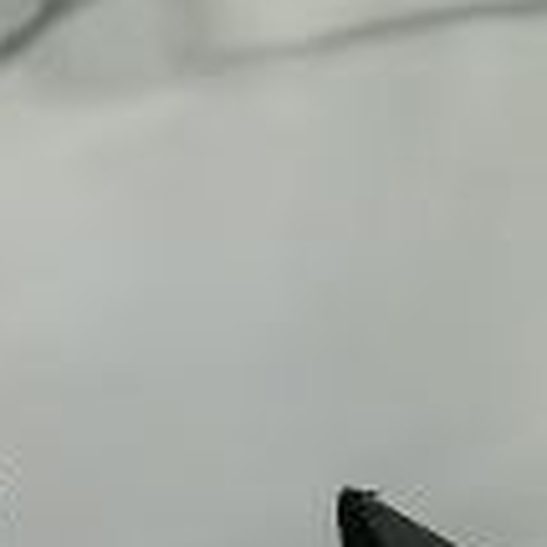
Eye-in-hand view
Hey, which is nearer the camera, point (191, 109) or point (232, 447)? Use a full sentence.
Weighing point (191, 109) against point (232, 447) for camera distance, the nearer is point (191, 109).
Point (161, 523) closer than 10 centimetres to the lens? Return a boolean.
false
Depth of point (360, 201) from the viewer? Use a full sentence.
Point (360, 201) has a depth from the camera of 28.2 centimetres.
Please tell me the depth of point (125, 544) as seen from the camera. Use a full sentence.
The depth at point (125, 544) is 29.6 centimetres.
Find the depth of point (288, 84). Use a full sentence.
Point (288, 84) is at a depth of 25.4 centimetres.
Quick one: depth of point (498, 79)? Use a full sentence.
The z-distance from the camera to point (498, 79) is 28.7 centimetres.
